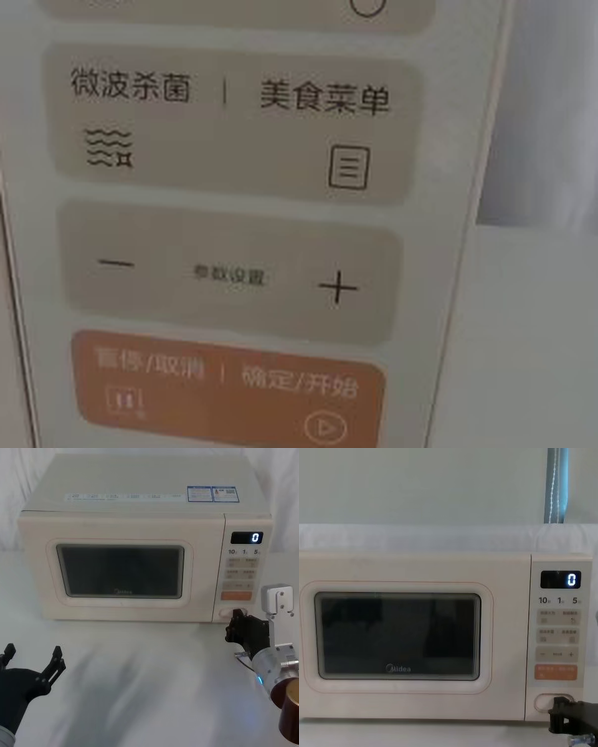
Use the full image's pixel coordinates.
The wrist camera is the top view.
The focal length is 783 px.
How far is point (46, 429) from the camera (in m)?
0.163
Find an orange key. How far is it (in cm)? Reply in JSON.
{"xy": [230, 395], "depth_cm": 14.8}
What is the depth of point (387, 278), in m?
0.130
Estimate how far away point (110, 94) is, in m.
0.123
